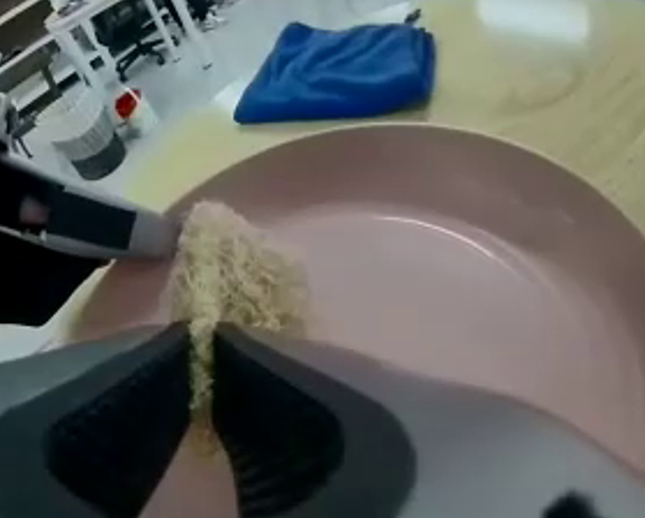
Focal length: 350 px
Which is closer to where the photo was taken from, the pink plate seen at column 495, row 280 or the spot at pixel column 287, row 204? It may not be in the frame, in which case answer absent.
The pink plate seen at column 495, row 280.
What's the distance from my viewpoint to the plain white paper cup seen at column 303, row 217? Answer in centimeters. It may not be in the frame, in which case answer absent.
absent
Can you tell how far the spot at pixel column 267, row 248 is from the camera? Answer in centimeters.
13.4 cm.
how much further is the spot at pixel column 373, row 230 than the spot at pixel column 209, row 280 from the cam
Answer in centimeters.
7.4 cm.
